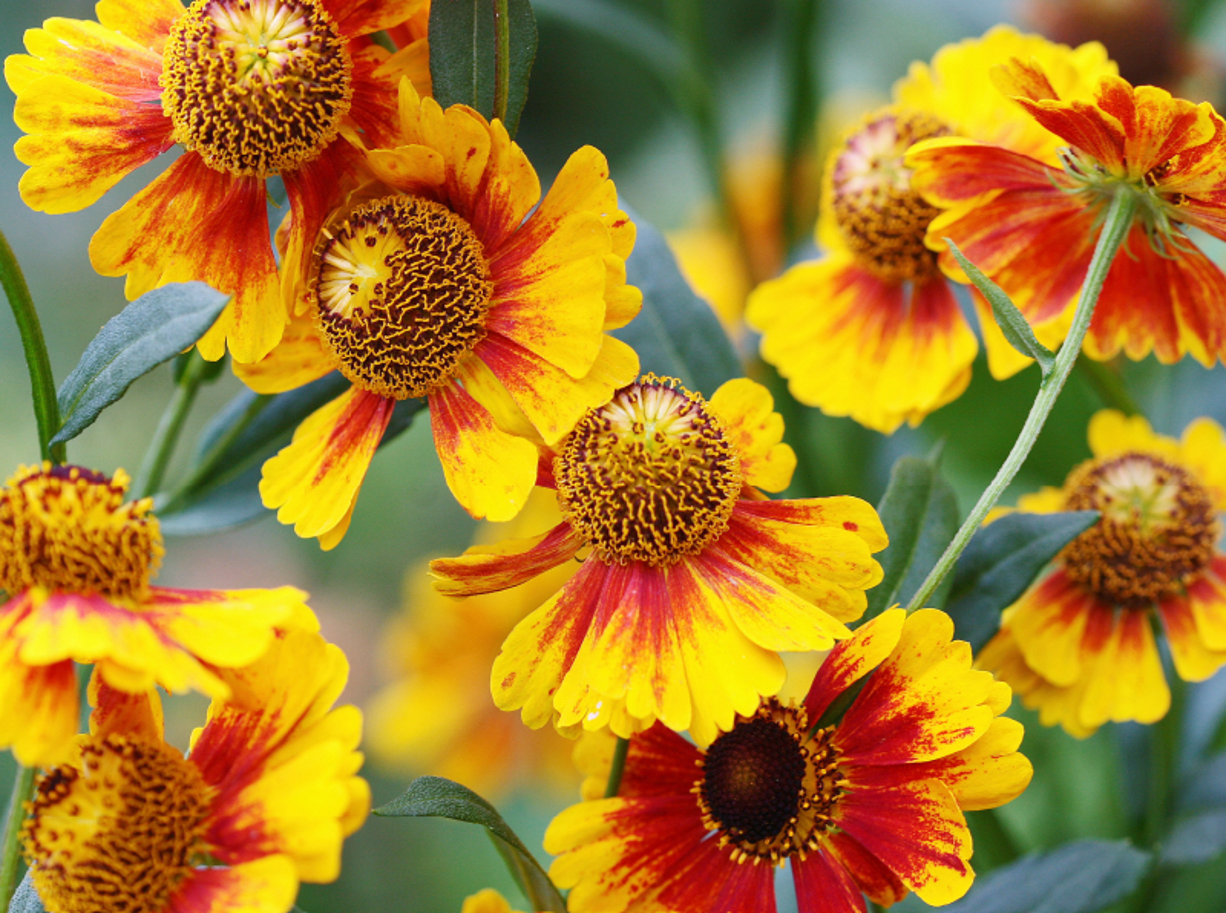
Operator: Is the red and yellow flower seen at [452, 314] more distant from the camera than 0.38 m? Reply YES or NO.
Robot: NO
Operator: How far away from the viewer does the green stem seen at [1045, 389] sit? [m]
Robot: 0.179
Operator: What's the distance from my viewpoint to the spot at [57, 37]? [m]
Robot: 0.188
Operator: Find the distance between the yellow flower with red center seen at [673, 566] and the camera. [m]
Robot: 0.186
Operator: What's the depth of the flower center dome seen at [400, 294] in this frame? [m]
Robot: 0.186
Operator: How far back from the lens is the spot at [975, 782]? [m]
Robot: 0.176
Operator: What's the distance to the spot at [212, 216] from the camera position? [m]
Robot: 0.187
